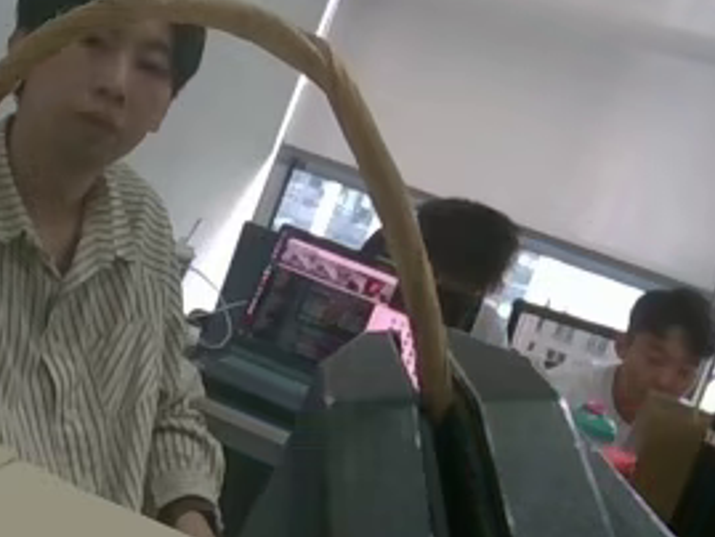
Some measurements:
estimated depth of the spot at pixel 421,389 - 0.08 m
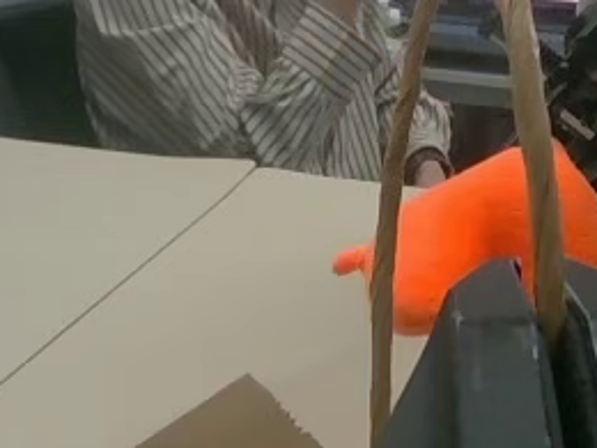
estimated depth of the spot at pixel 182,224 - 0.64 m
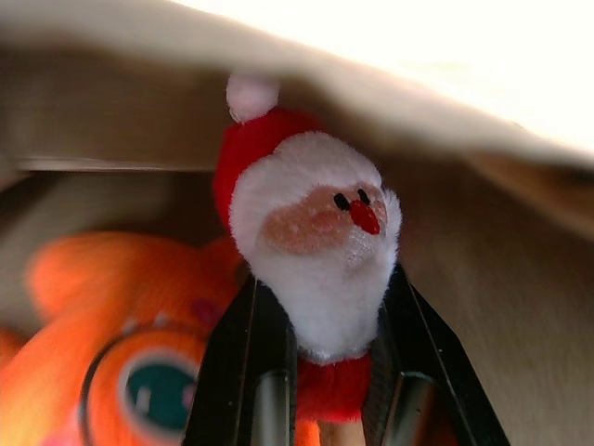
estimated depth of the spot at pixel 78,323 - 0.13 m
